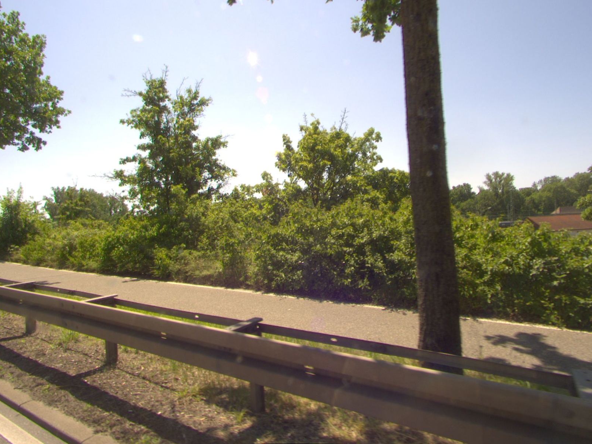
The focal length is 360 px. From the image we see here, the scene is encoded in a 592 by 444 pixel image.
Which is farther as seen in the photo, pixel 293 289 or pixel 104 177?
pixel 104 177

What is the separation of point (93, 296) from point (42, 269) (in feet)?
21.5

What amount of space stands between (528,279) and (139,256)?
8720mm

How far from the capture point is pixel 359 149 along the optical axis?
966 centimetres

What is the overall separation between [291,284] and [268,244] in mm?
1041

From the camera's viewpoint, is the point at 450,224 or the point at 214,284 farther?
the point at 214,284

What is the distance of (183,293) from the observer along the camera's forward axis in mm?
7237

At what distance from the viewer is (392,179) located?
9.08 meters

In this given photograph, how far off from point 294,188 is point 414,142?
7927 millimetres

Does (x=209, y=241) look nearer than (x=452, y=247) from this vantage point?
No

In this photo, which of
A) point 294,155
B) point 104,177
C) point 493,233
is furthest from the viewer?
point 104,177

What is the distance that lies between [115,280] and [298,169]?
17.6ft

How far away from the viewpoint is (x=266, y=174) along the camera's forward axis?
387 inches

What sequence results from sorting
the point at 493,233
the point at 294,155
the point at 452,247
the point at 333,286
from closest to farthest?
the point at 452,247
the point at 493,233
the point at 333,286
the point at 294,155

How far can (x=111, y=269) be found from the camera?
10.5 m

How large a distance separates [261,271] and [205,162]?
21.6 feet

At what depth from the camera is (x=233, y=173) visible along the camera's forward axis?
1231cm

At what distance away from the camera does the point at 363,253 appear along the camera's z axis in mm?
6392

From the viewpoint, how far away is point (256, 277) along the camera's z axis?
289 inches

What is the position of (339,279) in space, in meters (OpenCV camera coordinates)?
(0.75, 0.96, 6.27)

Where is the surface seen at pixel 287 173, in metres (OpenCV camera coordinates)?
(-0.24, -1.29, 10.00)

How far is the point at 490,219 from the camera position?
19.7 feet

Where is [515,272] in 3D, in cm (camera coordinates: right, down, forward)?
(299, 66, 497)
